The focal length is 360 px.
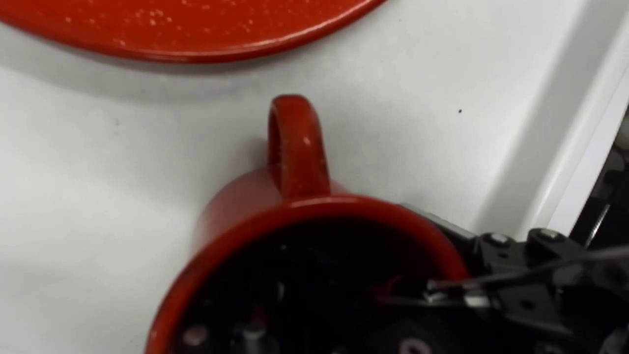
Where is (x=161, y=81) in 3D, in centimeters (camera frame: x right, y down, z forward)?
(-6.2, -3.9, 14.8)

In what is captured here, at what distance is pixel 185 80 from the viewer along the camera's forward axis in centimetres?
14.9

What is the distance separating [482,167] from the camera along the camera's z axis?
0.19 meters

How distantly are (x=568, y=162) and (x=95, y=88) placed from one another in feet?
0.69

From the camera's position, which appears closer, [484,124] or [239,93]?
[239,93]

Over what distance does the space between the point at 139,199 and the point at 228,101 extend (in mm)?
56

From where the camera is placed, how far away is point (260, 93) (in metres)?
0.16

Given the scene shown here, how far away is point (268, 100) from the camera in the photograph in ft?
0.52

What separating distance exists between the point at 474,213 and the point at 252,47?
0.462 ft

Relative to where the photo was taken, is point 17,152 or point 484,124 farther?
point 484,124

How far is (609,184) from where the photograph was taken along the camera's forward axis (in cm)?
21.7

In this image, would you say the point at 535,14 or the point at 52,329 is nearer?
the point at 52,329

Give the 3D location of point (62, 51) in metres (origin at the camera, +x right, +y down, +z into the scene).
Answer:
(-0.096, -0.048, 0.138)

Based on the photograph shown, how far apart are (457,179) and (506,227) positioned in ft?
0.11

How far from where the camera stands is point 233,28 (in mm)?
137

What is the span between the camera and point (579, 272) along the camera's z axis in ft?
0.34

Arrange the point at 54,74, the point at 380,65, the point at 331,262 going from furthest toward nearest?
the point at 380,65
the point at 54,74
the point at 331,262

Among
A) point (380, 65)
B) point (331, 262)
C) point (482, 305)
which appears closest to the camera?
point (482, 305)

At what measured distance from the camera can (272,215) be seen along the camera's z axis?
0.10 metres

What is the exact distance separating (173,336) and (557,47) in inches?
8.47

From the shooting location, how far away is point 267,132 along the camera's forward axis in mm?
161

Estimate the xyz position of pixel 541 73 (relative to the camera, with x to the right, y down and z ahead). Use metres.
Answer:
(0.118, -0.054, 0.187)

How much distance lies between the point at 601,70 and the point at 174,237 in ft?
0.69
